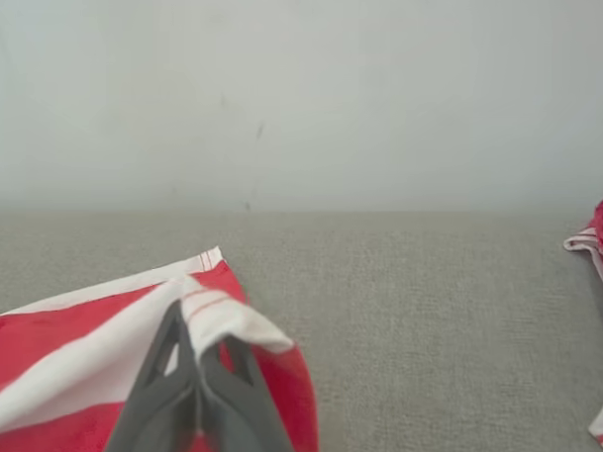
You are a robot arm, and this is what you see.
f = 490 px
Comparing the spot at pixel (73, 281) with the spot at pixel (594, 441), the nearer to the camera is the spot at pixel (594, 441).
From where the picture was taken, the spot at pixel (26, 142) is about 56.7 cm away.
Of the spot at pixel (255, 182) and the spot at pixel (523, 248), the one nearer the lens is the spot at pixel (523, 248).
